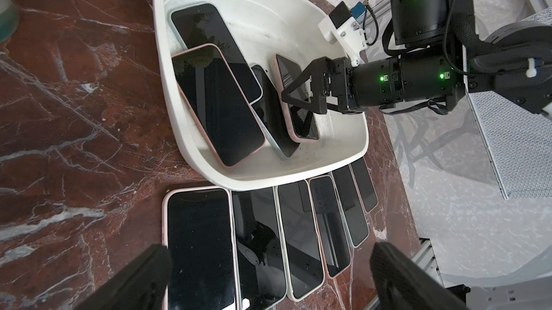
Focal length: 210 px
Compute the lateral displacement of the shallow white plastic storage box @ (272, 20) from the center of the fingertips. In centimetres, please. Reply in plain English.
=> Relative to the jaws, the side-to-side position of the shallow white plastic storage box @ (272, 20) is 0.5 centimeters right.
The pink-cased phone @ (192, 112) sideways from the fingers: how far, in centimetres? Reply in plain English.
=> The lateral move that lines the hand up with the pink-cased phone @ (192, 112) is 9.4 centimeters left.
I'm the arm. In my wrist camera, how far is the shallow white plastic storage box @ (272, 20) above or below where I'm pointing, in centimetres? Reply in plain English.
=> In the eye-in-hand camera, the up/down gap between the gripper's aim and the shallow white plastic storage box @ (272, 20) is 8.5 centimeters up.
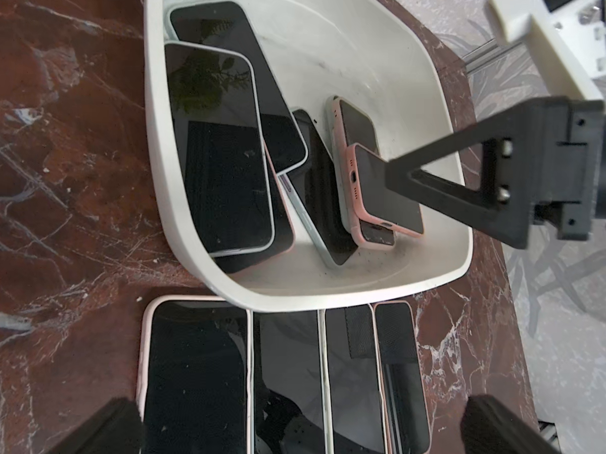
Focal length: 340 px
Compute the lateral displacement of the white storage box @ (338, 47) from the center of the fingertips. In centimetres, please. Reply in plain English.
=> Relative to the jaws, the side-to-side position of the white storage box @ (338, 47) is 4.5 centimeters right.
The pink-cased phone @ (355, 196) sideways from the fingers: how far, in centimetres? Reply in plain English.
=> The lateral move that lines the hand up with the pink-cased phone @ (355, 196) is 5.2 centimeters right.
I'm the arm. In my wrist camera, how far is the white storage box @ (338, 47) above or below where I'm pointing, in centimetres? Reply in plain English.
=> In the eye-in-hand camera, the up/down gap between the gripper's aim and the white storage box @ (338, 47) is 7.8 centimeters up.
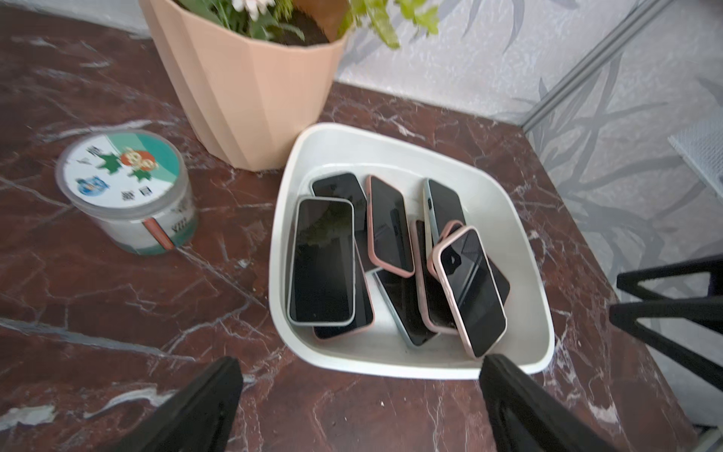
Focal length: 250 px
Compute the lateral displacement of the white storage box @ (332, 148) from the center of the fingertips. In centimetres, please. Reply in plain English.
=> Relative to the jaws, the side-to-side position of the white storage box @ (332, 148) is 3.9 centimeters left.
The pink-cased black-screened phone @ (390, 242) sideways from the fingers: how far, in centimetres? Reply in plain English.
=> The lateral move that lines the hand up with the pink-cased black-screened phone @ (390, 242) is 4.1 centimeters right.
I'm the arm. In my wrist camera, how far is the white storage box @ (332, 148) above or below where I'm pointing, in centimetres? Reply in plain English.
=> In the eye-in-hand camera, the up/down gap between the gripper's aim and the white storage box @ (332, 148) is 1.5 centimeters up.
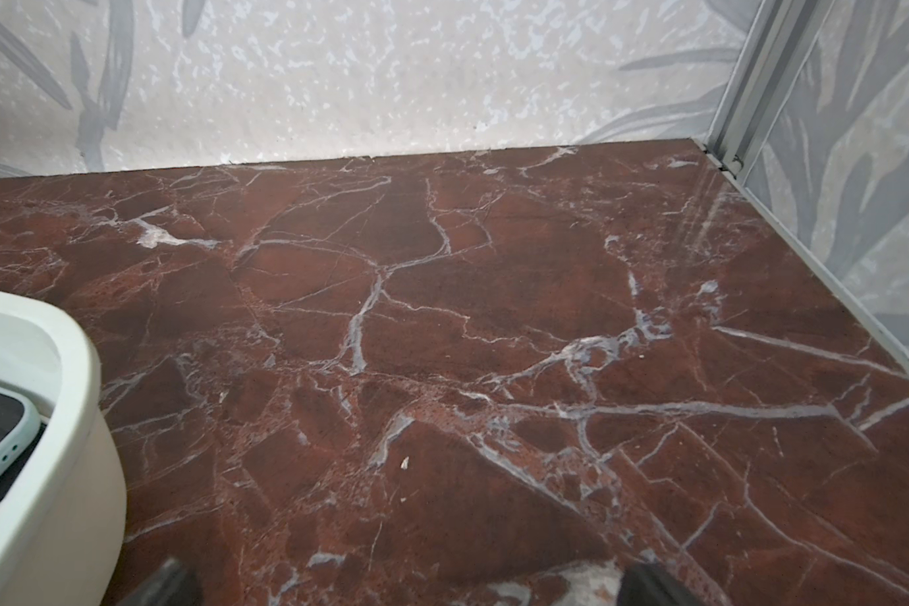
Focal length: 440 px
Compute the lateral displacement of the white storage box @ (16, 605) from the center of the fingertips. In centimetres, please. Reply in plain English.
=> Relative to the jaws, the side-to-side position of the white storage box @ (16, 605) is 10.1 centimeters left.
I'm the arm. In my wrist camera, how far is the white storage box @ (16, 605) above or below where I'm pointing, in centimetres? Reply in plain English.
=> In the eye-in-hand camera, the up/down gap between the gripper's aim and the white storage box @ (16, 605) is 2.2 centimeters down.
